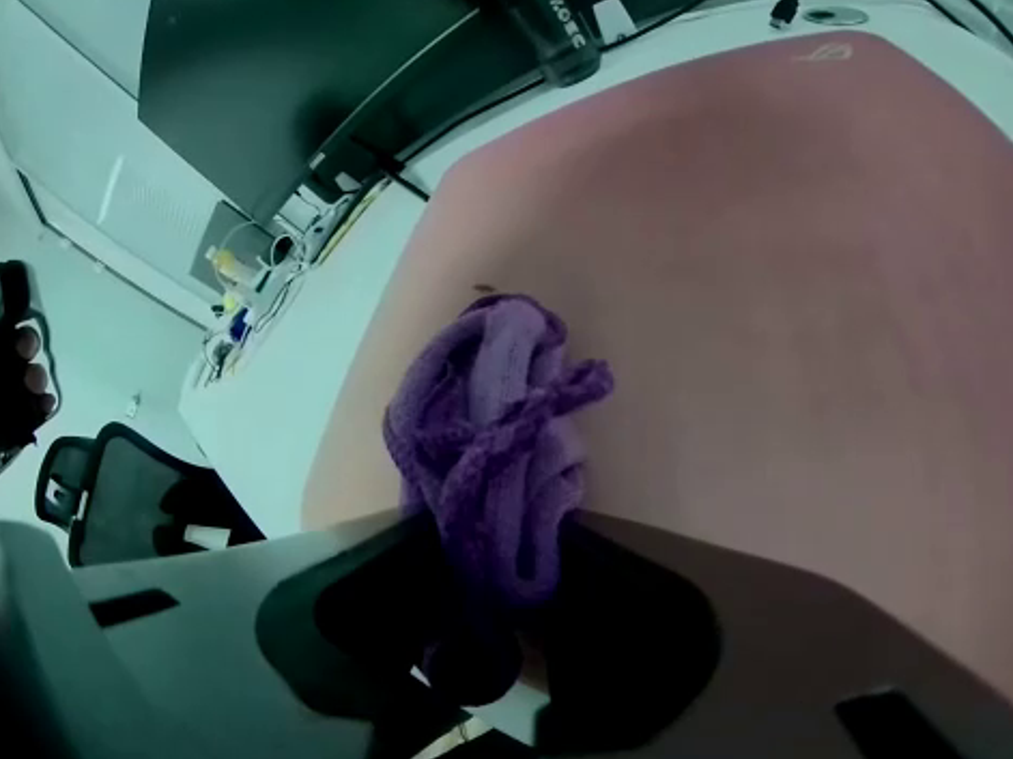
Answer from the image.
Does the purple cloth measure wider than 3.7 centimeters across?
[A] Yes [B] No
[A]
